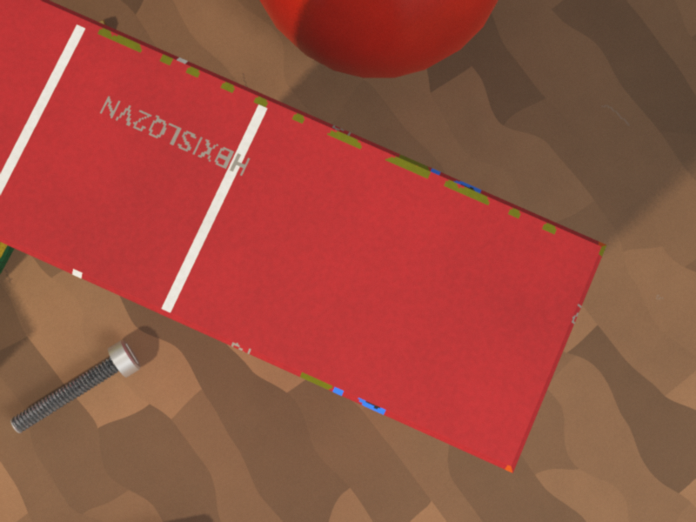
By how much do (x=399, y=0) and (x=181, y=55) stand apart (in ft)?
0.318

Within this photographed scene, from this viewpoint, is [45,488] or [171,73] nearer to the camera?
[171,73]

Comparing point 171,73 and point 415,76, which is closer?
point 171,73

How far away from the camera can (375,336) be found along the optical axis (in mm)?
138

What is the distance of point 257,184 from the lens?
14.1 cm

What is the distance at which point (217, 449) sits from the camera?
0.305 m

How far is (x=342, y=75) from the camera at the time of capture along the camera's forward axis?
32.4 centimetres

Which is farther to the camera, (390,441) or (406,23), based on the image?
(390,441)

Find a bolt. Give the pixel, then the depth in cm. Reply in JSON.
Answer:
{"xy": [80, 385], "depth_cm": 29.9}

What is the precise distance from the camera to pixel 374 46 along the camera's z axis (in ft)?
0.890

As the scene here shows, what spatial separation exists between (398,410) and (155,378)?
0.613ft

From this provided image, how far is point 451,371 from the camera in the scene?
0.451 feet

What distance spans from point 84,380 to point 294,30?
130 mm

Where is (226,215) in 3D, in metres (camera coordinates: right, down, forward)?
(-0.018, -0.007, 0.140)

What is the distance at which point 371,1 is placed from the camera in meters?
0.259

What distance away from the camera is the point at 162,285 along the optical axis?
13.8 cm

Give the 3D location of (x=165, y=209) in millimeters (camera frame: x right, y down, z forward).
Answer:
(-28, -8, 140)

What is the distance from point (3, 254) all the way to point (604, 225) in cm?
20.3
